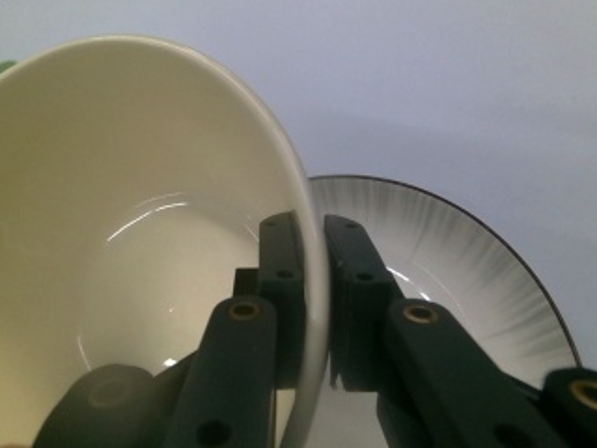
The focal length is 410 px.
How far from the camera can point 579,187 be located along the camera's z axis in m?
0.197

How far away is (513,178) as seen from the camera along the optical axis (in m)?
0.208

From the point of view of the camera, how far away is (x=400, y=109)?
248 mm

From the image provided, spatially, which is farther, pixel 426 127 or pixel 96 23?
pixel 96 23

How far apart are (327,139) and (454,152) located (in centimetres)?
7.3

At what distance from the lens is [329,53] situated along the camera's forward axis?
291 millimetres

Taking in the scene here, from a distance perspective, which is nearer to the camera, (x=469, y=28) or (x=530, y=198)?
(x=530, y=198)

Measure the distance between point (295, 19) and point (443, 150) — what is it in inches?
6.89

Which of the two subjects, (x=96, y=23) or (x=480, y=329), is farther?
(x=96, y=23)

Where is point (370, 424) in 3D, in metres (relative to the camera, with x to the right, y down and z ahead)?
(0.030, 0.085, 0.174)

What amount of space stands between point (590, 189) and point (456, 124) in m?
0.072

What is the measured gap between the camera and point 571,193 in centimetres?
19.7

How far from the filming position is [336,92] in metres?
0.270

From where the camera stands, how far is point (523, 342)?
0.157 meters

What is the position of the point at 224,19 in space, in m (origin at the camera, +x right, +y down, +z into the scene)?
(-0.065, -0.179, 0.350)

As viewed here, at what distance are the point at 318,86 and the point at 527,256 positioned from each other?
166 millimetres

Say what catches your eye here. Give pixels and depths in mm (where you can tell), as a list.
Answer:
- bowl (64, 243)
- plate (456, 262): 177 mm

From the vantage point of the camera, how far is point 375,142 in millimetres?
241
